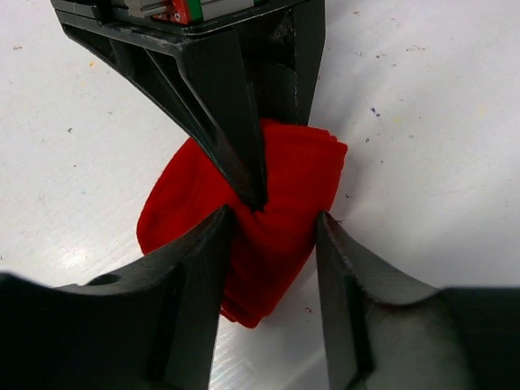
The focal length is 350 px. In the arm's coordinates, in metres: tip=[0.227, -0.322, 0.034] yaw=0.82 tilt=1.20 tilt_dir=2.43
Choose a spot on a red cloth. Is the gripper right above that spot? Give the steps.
Red cloth: pixel (273, 238)
Going straight down, the gripper lands at: (273, 217)
Offset right in the picture ≈ 0.001 m
Offset up in the picture ≈ -0.010 m
Picture right, in the arm's axes = (cos(yaw), sin(yaw)) = (cos(0.82), sin(0.82)) = (0.682, 0.731)
Picture up, in the arm's axes = (-sin(yaw), cos(yaw)) = (-0.731, 0.682)
Move = offset right · picture right + offset up · picture up = 0.001 · (0.682, 0.731) + (-0.010) · (-0.731, 0.682) = (0.008, -0.006) m
Target = tip + move = (0.227, -0.322) + (0.008, -0.006) = (0.235, -0.328) m
Distance to move = √(0.008² + (-0.006)²) = 0.010 m
Lined up (within 0.02 m)? 0.010 < 0.02, so yes
